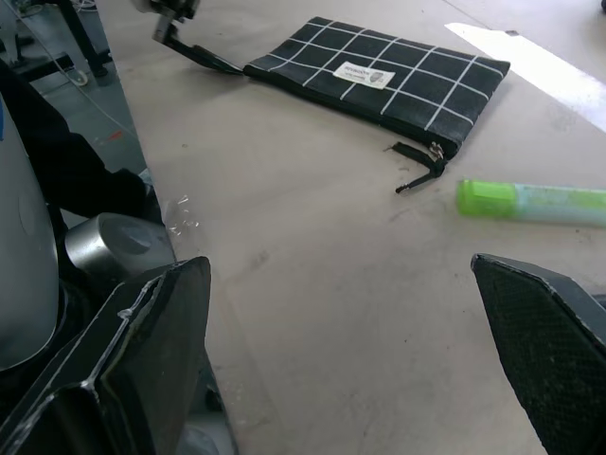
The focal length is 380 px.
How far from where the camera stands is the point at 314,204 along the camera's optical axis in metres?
0.256

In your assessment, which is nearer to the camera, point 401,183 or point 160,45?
point 401,183

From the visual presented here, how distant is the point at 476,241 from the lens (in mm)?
226

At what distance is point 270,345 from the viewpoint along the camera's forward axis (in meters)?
0.201

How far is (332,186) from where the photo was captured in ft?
0.866

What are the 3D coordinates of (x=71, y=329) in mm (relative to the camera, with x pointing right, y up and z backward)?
(-187, -84, -305)

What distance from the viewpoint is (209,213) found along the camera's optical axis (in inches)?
10.41

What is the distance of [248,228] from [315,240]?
47mm

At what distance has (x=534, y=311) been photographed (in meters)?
0.075

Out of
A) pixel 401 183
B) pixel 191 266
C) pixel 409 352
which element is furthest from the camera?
pixel 401 183

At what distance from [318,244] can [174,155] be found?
15.0cm

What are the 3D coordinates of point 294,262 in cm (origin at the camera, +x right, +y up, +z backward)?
(-0.2, -2.1, -23.1)

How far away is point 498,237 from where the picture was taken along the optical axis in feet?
0.741

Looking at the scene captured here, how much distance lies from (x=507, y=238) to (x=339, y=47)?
241 mm

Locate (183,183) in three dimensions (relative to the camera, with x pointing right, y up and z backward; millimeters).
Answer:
(-88, 34, -286)

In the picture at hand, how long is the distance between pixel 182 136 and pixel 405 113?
18.6 centimetres

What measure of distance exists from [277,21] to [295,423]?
15.61 inches

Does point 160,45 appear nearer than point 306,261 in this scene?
No

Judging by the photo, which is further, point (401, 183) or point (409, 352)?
point (401, 183)

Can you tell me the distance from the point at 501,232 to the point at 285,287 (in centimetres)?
13.6

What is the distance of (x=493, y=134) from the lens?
0.287 m

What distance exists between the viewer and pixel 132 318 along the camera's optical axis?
0.065 meters

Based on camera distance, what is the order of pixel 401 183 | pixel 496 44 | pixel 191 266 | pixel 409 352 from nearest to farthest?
pixel 191 266 < pixel 409 352 < pixel 401 183 < pixel 496 44
